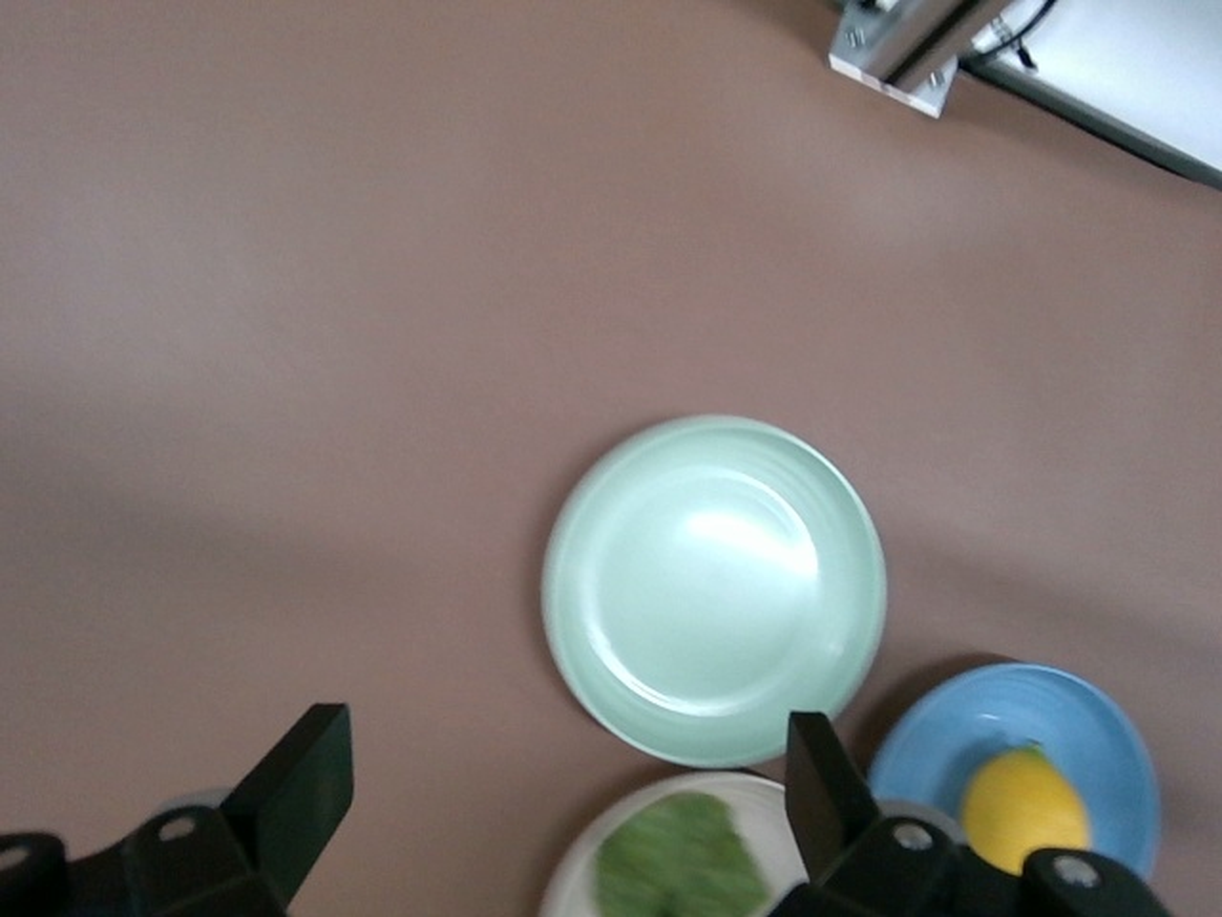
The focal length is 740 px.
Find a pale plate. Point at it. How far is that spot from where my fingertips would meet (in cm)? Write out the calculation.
Where the fingertips would meet: at (570, 746), depth ≈ 16.4 cm
Pale plate: at (715, 577), depth ≈ 43.7 cm
Forward = object depth - fingertip depth = 43.7 - 16.4 = 27.3 cm
Right of the fingertips ≈ 6.8 cm
Down from the fingertips ≈ 0.3 cm
Total distance = √(forward² + right² + down²) = √(27.3² + 6.8² + 0.3²) = 28.1 cm
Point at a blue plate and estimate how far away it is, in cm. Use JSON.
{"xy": [995, 707], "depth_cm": 46.1}
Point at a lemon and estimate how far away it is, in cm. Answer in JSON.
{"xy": [1020, 810], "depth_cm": 41.0}
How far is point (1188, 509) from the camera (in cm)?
49.5
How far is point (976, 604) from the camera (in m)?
0.47
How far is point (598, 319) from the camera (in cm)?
43.4
